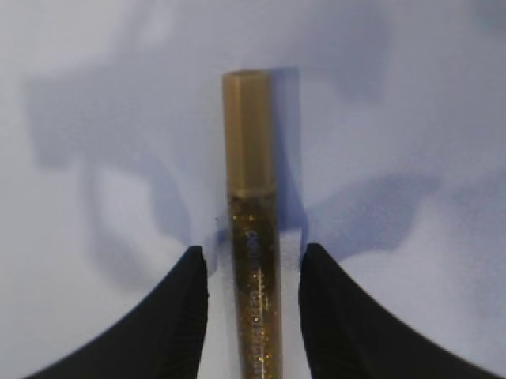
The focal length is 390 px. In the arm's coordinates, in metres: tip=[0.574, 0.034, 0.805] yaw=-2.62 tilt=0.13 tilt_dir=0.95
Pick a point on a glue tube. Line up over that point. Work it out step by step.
Glue tube: pixel (251, 238)
Going straight down, the gripper lands at: (250, 256)
Error right in the image ≈ 0.001 m
Error up in the image ≈ 0.013 m
Image right, in the arm's axes = (cos(yaw), sin(yaw)) = (cos(-2.62), sin(-2.62)) = (-0.867, -0.498)
Image up, in the arm's axes = (-sin(yaw), cos(yaw)) = (0.498, -0.867)
Move = error right × image right + error up × image up = 0.001 × (-0.867, -0.498) + 0.013 × (0.498, -0.867) = (0.006, -0.012) m
New position = tip + move = (0.574, 0.034) + (0.006, -0.012) = (0.580, 0.022) m
Distance to move = √(0.006² + (-0.012)²) = 0.013 m
Lined up already (within 0.02 m)? 0.013 < 0.02, so yes
